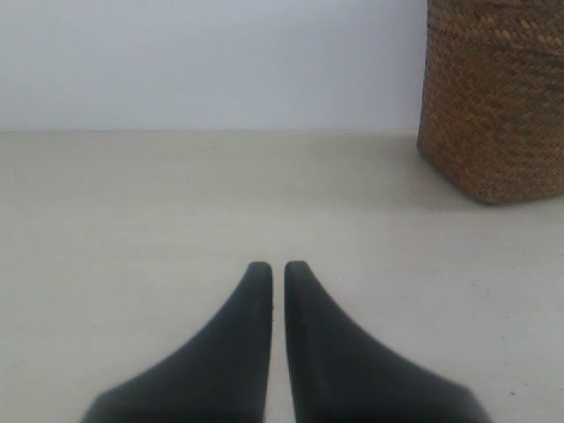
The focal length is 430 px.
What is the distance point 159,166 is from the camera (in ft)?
1.887

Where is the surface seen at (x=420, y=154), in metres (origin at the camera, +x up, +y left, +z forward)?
(0.052, -0.196, 0.608)

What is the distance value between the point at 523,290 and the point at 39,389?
387mm

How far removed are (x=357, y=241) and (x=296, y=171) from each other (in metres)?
0.159

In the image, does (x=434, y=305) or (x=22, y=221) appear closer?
(x=434, y=305)

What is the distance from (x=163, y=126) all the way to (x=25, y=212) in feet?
0.811

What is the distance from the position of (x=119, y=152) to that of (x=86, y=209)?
0.478ft

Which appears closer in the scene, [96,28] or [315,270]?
[315,270]

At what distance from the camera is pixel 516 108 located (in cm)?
42.8

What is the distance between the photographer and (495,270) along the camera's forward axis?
402mm

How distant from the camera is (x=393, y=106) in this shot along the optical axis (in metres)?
0.663

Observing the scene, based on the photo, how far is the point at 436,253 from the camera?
42.2 centimetres

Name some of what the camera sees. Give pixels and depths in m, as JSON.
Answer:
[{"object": "basket", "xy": [495, 98], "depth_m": 0.434}]

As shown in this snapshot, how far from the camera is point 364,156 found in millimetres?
603

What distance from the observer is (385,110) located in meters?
0.667

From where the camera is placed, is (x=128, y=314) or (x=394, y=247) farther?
(x=394, y=247)

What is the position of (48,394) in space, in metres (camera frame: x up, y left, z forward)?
(-0.137, 0.157, 0.297)

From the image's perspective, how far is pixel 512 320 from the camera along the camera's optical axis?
0.351m
